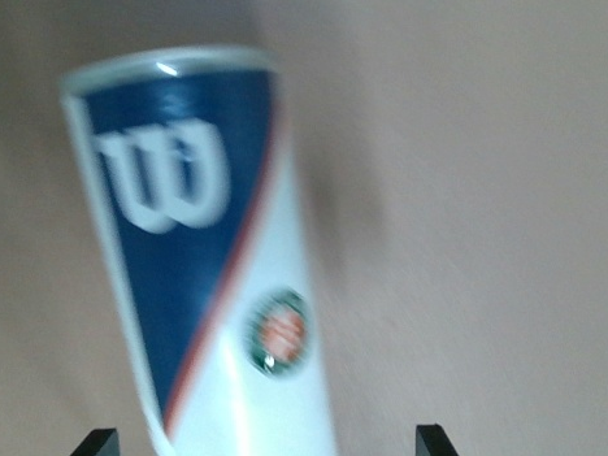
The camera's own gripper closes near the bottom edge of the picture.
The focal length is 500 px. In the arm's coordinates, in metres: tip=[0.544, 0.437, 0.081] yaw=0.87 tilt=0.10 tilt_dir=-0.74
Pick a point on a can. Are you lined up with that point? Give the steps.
Can: pixel (182, 139)
Going straight down, the gripper lands at: (268, 434)
Offset right in the image ≈ -0.022 m
Offset up in the image ≈ 0.094 m
Image right, in the arm's axes = (cos(yaw), sin(yaw)) = (cos(0.87), sin(0.87)) = (0.645, 0.764)
Image up, in the arm's axes = (-sin(yaw), cos(yaw)) = (-0.764, 0.645)
Move = offset right × image right + offset up × image up = -0.022 × (0.645, 0.764) + 0.094 × (-0.764, 0.645) = (-0.086, 0.044) m
New position = tip + move = (0.544, 0.437) + (-0.086, 0.044) = (0.458, 0.481) m
Length of the move = √((-0.086)² + 0.044²) = 0.097 m
Lined up (within 0.02 m)? 0.097 ≥ 0.02, so no
